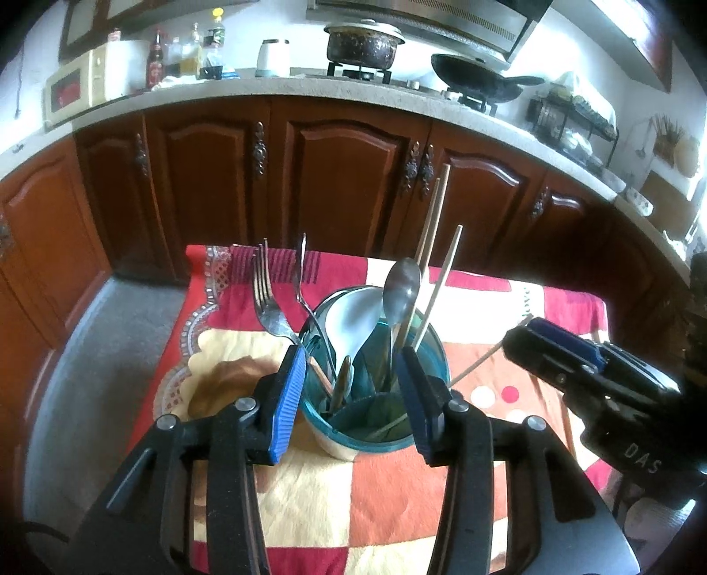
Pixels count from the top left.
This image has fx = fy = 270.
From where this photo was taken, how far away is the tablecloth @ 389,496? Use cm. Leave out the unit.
21.7

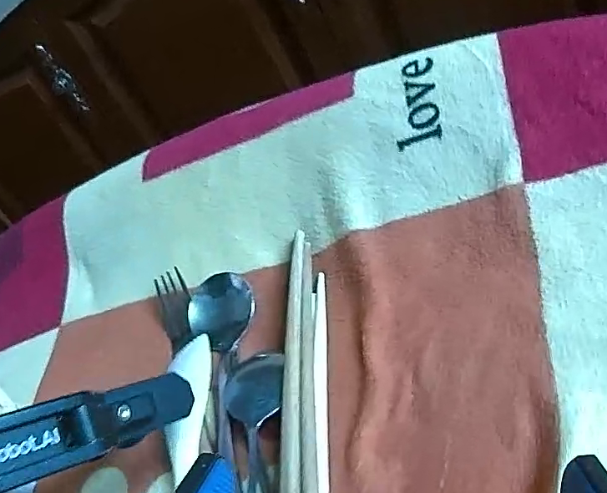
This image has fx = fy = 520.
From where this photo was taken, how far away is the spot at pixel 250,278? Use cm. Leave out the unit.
29.2

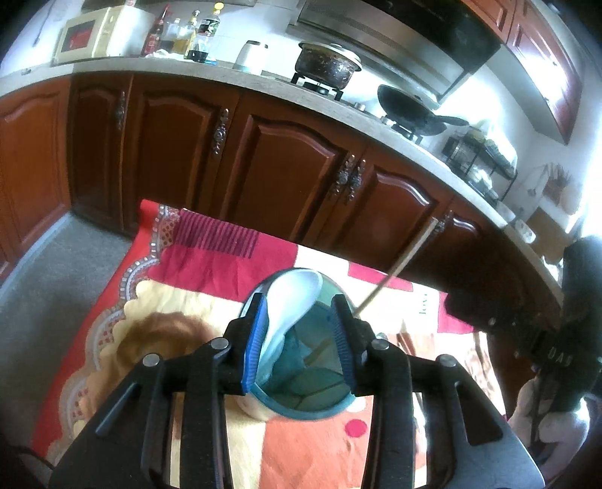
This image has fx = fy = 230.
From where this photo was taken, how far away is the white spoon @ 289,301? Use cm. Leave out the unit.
19.5

